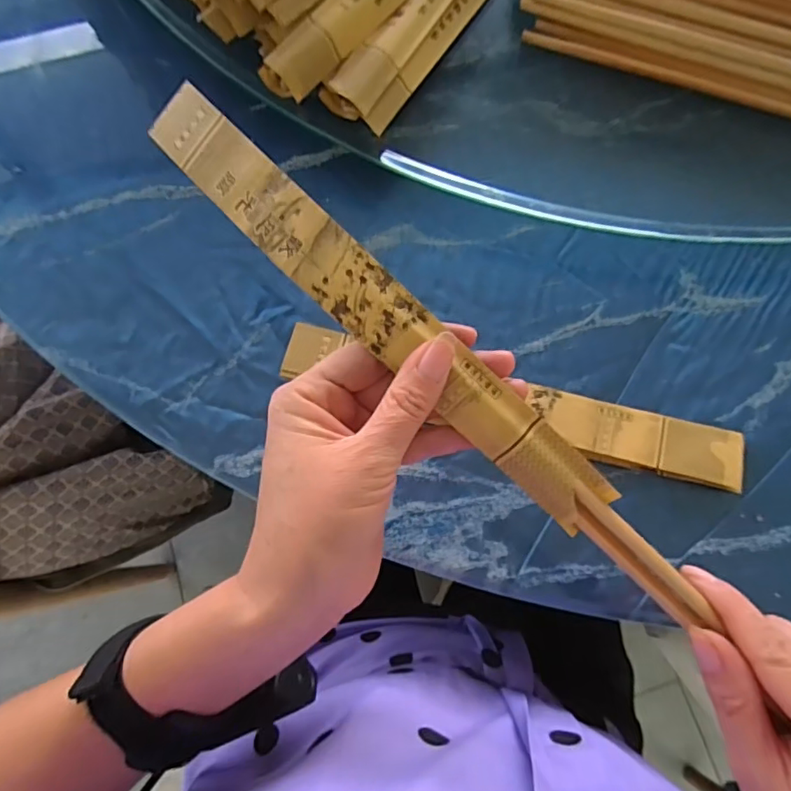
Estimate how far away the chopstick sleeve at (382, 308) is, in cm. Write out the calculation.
Endpoints: (163, 109), (576, 501)
Actual span ≈ 24.1 cm
Span in pixels = √((576 - 163)² + (501 - 109)²) = 569 px
Focal length ≈ 550 px
Distance = focal length · actual span / span in pixels = 550 · 24.1 / 569 = 23.3 cm
